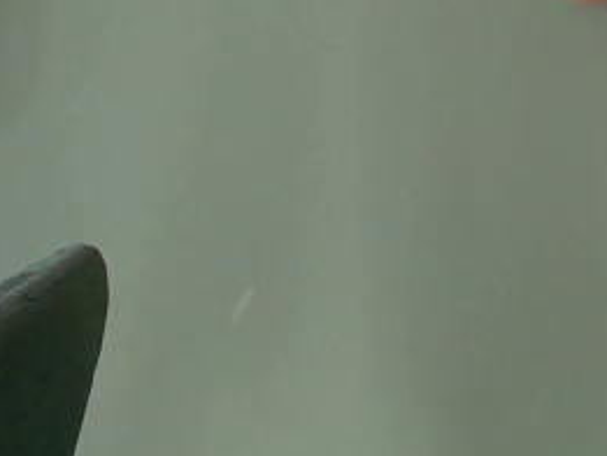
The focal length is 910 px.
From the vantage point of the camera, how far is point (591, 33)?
0.46 metres

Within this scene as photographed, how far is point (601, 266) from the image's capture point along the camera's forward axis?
436 mm

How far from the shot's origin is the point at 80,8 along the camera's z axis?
65.0 cm

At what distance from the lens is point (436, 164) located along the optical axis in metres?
0.49

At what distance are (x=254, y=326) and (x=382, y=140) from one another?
12.8cm

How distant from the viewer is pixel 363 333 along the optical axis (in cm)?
49.6

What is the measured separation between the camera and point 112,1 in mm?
634

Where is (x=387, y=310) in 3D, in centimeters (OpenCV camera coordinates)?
(4.5, 4.3, 49.1)

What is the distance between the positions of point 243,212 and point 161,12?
15.8 cm

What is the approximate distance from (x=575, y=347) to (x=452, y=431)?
7.6cm

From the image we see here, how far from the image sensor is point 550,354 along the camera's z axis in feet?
1.45

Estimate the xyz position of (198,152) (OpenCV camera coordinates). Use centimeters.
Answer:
(-6.4, -4.8, 57.3)

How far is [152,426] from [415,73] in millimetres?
256

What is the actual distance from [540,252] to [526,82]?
0.09 metres

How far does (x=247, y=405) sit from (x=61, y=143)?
9.17 inches

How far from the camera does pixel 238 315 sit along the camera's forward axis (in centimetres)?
53.9

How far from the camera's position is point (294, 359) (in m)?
0.52

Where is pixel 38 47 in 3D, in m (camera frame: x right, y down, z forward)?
(-0.188, -0.130, 0.663)
